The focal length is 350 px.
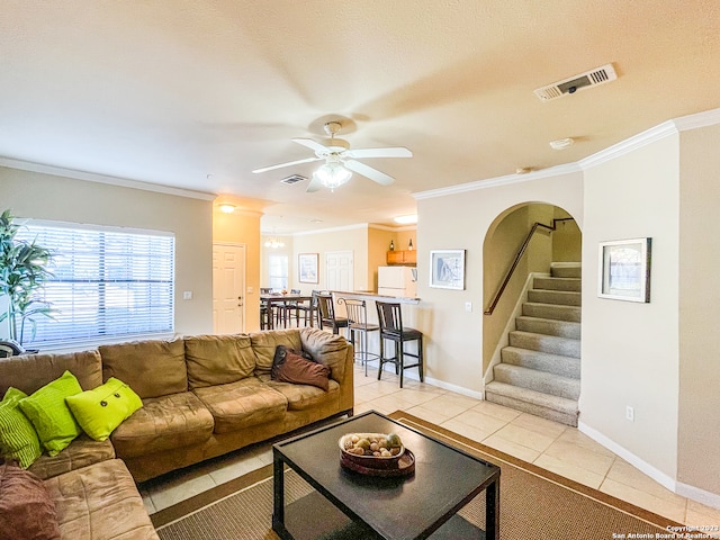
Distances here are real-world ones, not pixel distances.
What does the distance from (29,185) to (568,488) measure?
5799 mm

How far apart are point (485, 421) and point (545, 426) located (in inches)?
22.6

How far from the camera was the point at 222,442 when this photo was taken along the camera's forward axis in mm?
2725

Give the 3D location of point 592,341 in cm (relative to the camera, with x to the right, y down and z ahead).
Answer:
(225, 69, 343)

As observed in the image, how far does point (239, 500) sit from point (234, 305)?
449 centimetres

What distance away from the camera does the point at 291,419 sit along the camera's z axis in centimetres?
311

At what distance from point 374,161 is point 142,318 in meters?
3.70

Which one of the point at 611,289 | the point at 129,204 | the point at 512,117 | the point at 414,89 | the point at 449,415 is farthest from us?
the point at 129,204

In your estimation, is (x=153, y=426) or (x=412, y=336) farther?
(x=412, y=336)

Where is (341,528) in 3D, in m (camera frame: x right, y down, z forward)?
(-0.11, 1.50, 2.05)

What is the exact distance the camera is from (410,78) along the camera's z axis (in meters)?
2.04

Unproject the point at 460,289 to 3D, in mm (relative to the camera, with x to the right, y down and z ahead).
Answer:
(1305, 255, 4594)

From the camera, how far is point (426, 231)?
502 centimetres

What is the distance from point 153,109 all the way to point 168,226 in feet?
8.90

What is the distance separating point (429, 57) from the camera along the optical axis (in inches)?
72.8

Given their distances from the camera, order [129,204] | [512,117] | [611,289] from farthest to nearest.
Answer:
[129,204], [611,289], [512,117]

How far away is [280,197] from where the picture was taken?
5.36 m

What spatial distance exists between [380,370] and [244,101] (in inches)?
152

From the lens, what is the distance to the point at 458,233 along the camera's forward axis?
4.65 meters

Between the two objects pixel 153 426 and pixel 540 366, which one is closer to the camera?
pixel 153 426

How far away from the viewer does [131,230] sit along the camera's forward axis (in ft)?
15.0

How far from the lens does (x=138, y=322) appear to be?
4723mm

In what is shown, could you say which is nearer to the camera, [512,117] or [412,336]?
[512,117]
